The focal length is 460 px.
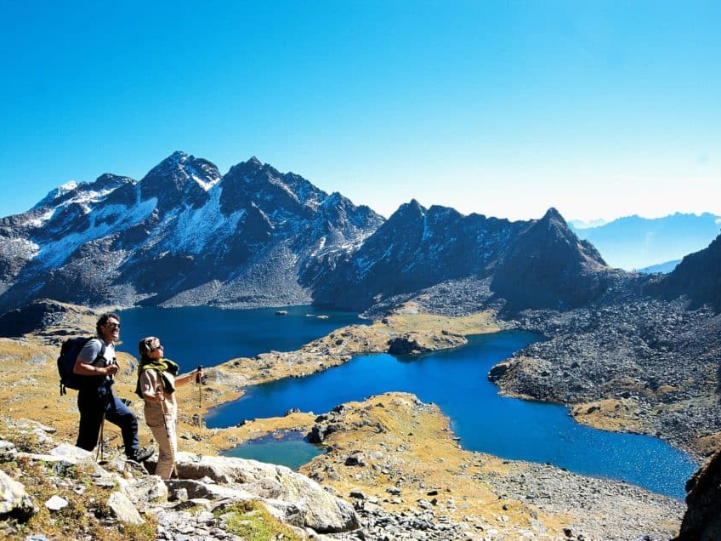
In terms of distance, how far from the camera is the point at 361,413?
7473 cm

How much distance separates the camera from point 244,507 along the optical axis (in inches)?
485

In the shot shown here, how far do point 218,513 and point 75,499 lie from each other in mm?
3651

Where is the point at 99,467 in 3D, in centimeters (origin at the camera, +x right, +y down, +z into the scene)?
(-653, 495, 1156)

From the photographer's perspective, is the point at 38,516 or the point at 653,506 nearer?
the point at 38,516

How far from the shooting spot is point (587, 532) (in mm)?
40952

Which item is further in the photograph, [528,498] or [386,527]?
[528,498]

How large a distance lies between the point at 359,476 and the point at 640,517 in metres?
29.0

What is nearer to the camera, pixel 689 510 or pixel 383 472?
pixel 689 510

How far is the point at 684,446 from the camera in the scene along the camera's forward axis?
66.1m

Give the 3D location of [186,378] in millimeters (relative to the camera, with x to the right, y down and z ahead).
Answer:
(-5816, 3654, 15390)

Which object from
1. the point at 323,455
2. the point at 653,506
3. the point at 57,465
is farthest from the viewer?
the point at 323,455

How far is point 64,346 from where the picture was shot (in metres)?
12.2

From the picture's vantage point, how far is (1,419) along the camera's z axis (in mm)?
15912

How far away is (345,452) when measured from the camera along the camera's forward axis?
59.8m

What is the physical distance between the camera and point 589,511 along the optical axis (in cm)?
4646

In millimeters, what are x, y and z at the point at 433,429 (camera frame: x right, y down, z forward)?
(12611, 27533, 78608)

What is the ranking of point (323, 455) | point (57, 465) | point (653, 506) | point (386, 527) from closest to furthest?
point (57, 465), point (386, 527), point (653, 506), point (323, 455)

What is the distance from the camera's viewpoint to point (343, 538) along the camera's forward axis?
15.8 meters

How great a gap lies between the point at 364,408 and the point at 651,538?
148 feet

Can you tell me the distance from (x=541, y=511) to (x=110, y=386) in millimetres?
45772

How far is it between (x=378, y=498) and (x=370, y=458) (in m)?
20.2

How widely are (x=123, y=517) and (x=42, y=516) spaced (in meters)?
1.77
